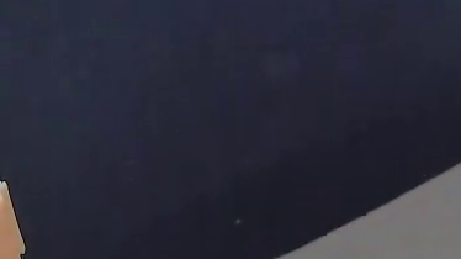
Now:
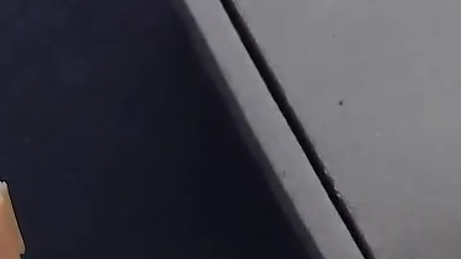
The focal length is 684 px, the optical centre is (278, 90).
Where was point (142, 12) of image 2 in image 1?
out of view
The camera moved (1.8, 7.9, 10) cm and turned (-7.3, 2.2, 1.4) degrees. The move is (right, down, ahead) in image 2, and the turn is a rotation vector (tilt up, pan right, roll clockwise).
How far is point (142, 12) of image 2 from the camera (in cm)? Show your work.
Match in image 1: out of view, so can't triangulate
Depth by eye ≈ 21.3 cm
